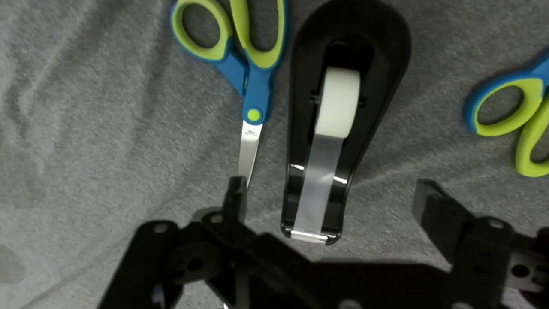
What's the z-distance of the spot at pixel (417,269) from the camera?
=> 3.7 in
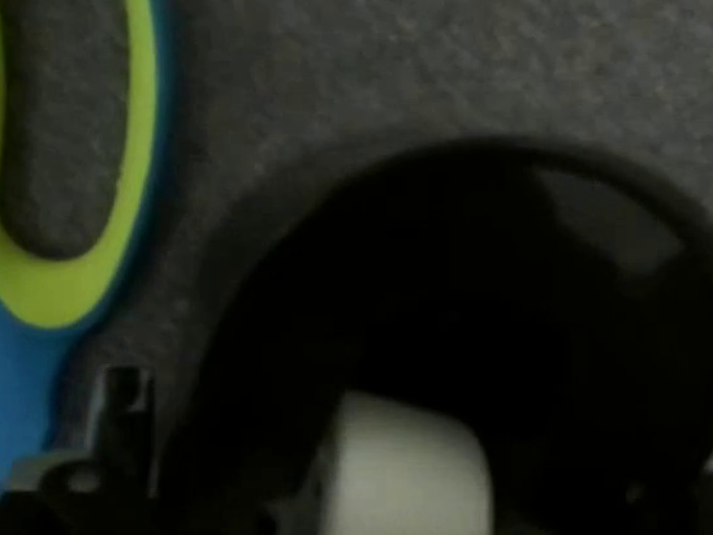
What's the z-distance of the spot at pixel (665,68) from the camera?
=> 6.9 in
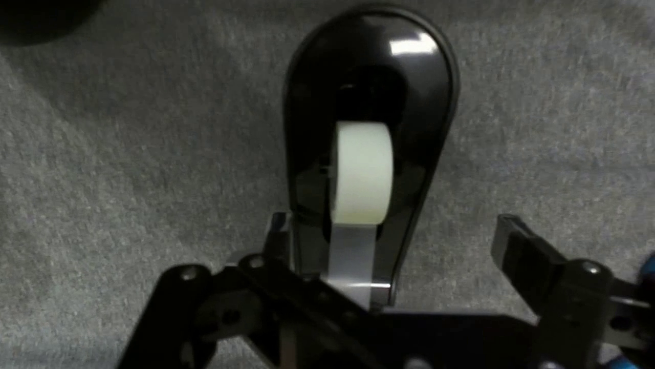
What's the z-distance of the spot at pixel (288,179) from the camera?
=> 7.4 in
